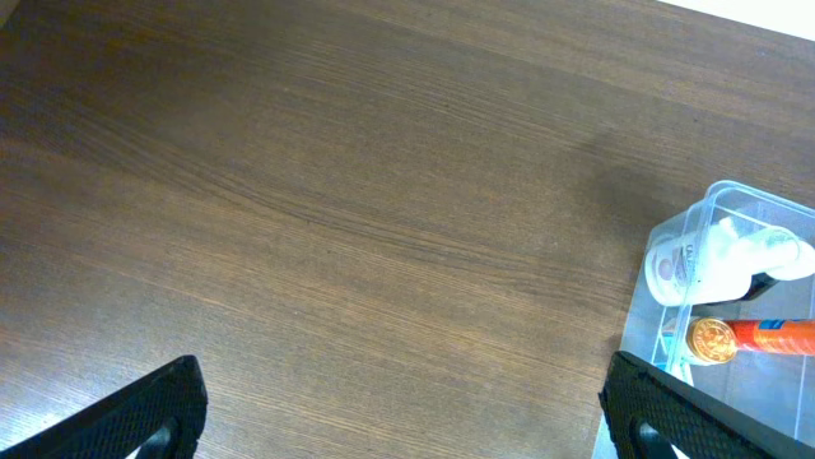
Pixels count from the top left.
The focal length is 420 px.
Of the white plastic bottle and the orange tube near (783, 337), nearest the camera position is the orange tube.
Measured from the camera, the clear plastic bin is 34.1 cm away.
